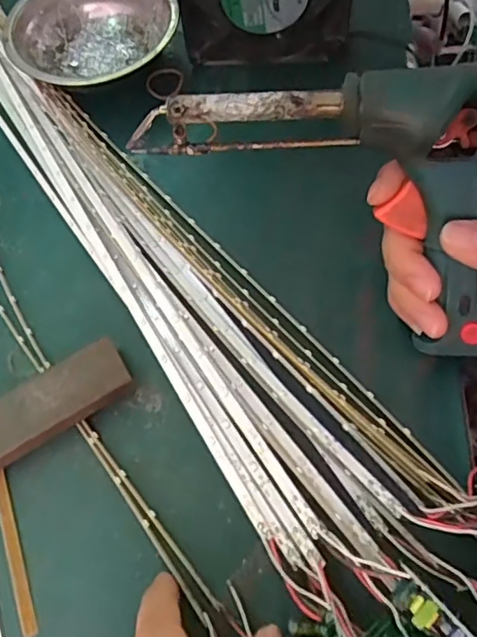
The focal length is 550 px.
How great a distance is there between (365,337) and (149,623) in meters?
0.177

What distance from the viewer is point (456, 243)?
0.249 m

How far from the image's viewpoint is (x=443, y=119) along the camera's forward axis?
23.5 cm

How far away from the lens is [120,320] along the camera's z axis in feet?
1.075

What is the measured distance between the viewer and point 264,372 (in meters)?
0.301

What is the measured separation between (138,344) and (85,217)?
90 mm

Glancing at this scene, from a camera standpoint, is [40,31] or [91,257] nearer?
[91,257]

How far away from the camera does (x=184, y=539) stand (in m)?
0.286

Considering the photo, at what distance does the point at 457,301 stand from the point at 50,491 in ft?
0.751

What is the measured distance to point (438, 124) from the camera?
0.772ft

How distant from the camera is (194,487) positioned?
296 mm

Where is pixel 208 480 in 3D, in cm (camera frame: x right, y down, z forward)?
(-1.6, 8.2, 29.8)

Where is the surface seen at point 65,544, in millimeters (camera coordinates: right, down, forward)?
(-86, 110, 289)

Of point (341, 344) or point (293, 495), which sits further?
point (341, 344)

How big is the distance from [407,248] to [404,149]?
0.172ft

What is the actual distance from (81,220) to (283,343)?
151mm

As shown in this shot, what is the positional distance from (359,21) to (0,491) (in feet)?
1.279

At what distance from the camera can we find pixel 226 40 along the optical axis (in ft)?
1.291

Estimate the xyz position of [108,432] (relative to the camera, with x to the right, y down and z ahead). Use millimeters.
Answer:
(-71, 60, 309)

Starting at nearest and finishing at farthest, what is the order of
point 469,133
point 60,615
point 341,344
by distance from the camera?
1. point 469,133
2. point 60,615
3. point 341,344

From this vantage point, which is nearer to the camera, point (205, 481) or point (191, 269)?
point (205, 481)

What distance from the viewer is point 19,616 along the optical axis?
0.904ft

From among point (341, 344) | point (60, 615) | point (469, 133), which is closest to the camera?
point (469, 133)
